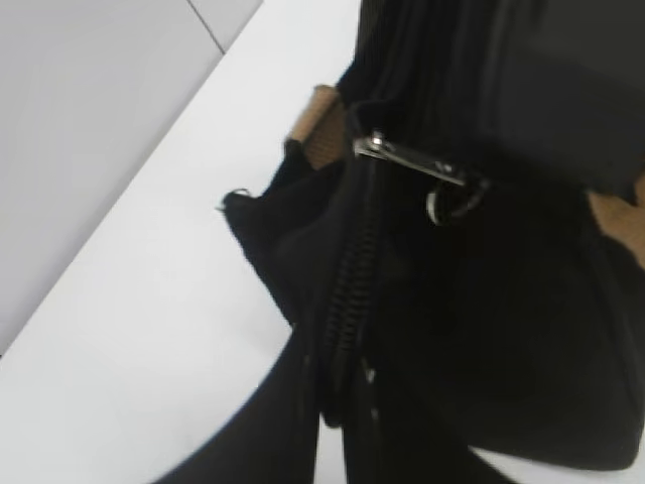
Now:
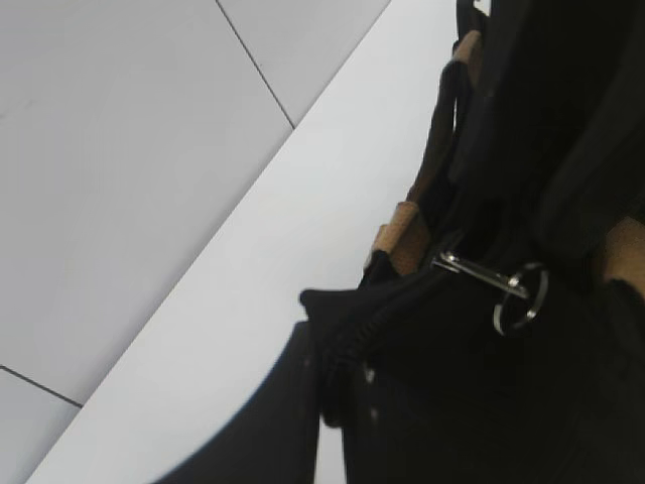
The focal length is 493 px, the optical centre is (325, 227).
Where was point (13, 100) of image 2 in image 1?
out of view
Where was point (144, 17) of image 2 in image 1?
out of view
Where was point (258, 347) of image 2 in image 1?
[202, 287]
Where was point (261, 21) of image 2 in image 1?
out of view
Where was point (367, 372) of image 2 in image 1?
on the gripper
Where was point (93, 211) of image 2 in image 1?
[10, 148]
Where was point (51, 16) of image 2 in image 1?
out of view
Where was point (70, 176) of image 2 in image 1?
out of view
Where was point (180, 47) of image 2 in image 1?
out of view
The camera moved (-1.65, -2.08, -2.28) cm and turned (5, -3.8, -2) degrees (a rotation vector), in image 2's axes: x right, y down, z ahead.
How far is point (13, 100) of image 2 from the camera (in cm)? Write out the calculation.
Same point in image 1: out of view, so can't triangulate
Depth ≈ 37.8 cm
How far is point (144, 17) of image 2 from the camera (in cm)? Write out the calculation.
Same point in image 1: out of view, so can't triangulate
Depth ≈ 43.8 cm
